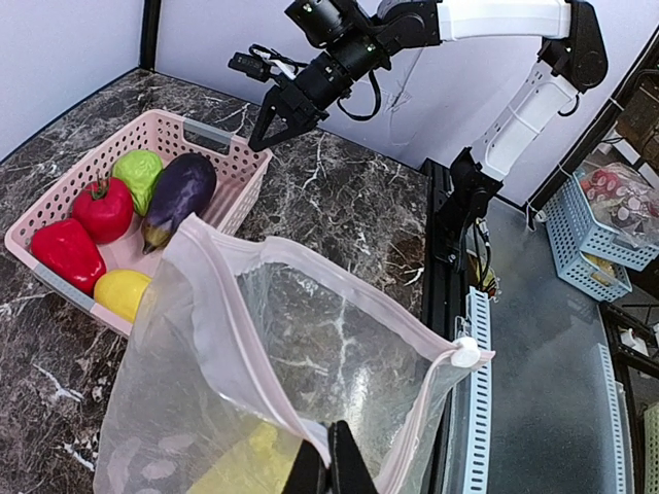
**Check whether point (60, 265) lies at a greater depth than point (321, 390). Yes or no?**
Yes

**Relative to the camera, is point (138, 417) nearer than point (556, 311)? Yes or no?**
Yes

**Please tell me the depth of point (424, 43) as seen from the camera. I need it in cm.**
33.7 centimeters

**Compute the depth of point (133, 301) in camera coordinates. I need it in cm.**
29.8 centimeters

